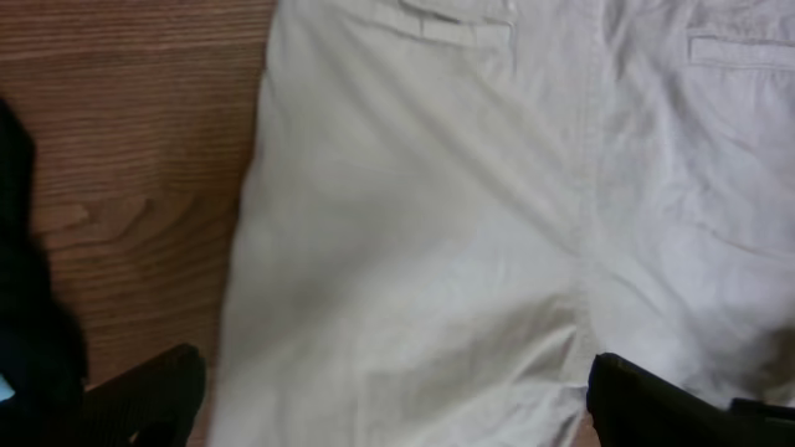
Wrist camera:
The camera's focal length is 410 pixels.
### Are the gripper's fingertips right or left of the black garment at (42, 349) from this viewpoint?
right

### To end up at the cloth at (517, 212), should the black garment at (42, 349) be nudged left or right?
right

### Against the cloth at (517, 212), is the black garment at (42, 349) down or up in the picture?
down

